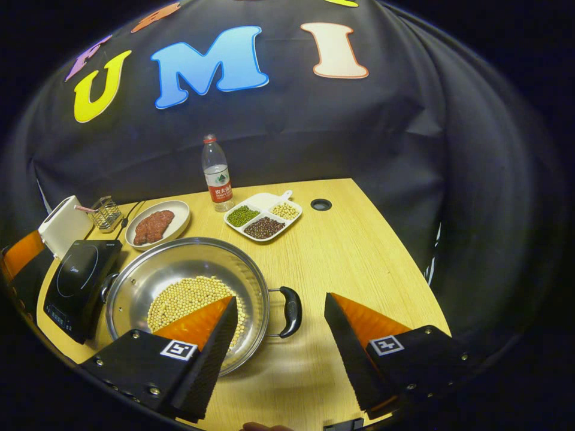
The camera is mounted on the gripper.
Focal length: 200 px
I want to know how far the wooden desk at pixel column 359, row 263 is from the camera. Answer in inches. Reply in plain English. In camera coordinates, the wooden desk at pixel column 359, row 263 has a depth of 13.0 in.
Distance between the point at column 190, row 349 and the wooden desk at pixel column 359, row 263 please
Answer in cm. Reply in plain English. The distance of the point at column 190, row 349 from the wooden desk at pixel column 359, row 263 is about 32.5 cm.
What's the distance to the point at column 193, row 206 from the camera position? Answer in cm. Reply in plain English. The camera is separated from the point at column 193, row 206 by 54.1 cm.
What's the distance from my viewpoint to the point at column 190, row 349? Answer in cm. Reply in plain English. In this image, the depth of the point at column 190, row 349 is roughly 6.0 cm.
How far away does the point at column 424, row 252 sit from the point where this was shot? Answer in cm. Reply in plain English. From where the picture was taken, the point at column 424, row 252 is about 65.0 cm away.
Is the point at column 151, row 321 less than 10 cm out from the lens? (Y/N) N
